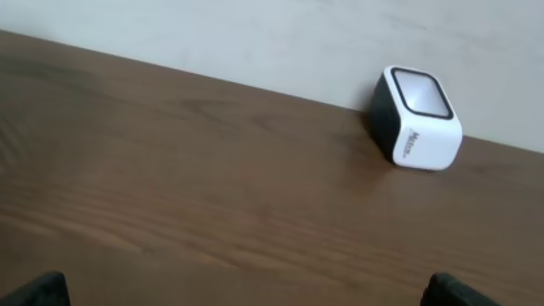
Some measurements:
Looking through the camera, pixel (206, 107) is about 52.8 centimetres away.
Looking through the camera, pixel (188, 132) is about 46.4 centimetres away.
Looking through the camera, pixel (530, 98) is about 67.3 centimetres away.
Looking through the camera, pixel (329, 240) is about 38.4 centimetres away.
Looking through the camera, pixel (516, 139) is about 71.4 centimetres away.
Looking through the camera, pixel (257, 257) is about 33.9 centimetres away.
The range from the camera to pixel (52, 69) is 49.4 centimetres.
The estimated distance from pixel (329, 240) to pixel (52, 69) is 38.2 centimetres.
